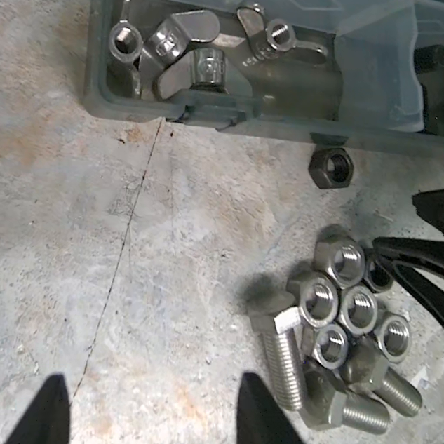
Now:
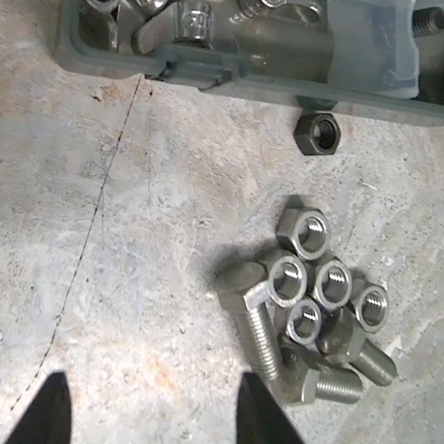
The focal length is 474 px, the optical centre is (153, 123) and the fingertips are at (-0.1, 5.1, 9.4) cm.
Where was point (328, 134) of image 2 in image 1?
[341, 168]
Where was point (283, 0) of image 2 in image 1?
[292, 44]
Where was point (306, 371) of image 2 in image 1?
[332, 395]
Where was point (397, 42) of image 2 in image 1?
[401, 79]
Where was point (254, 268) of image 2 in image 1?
[284, 295]
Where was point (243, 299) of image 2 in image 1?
[274, 321]
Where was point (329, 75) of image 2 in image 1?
[339, 112]
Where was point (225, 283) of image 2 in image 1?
[257, 306]
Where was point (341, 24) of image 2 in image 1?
[348, 63]
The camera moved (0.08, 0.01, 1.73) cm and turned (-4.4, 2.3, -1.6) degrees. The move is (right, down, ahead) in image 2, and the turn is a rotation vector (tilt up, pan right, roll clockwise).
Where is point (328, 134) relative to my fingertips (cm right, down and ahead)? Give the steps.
Match in image 1: (341, 168)
Lens distortion: small
With the camera's turn undone = (341, 168) rotated by (4.4, -2.3, 1.6) degrees = (318, 136)
Shift in x = 318 - 328 = -10 px
Pixels from centre = 318 - 153 = 165 px
Depth = (focal length * move right - pixels from centre * move ahead) / shift = (474 * 0.08 - 165 * 1.73) / (-10) = (37.92 - 285.45) / (-10) = -247.53 / (-10) = 24.8 cm
Right of the camera = (x - centre x) * depth / focal length = (328 - 153) * 24.8 / 474 = 9.2 cm
Down from the camera = (y - centre y) * depth / focal length = (134 - 123) * 24.8 / 474 = 0.6 cm
Offset = (right, down, depth) - fingertips = (9.2, 0.6, 24.8) - (-0.1, 5.1, 9.4) = (9.3, -4.5, 15.4) cm
Would closing now pinch that exact spot? no
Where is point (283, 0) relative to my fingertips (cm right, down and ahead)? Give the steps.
Match in image 1: (292, 44)
Lens distortion: small, but non-square pixels can throw off triangulation
Depth: about 23.2 cm
Right of the camera: about 6.4 cm
Down from the camera: about -5.7 cm
Offset = (right, down, depth) - fingertips = (6.4, -5.7, 23.2) - (-0.1, 5.1, 9.4) = (6.5, -10.8, 13.8) cm
Would closing now pinch that exact spot? no
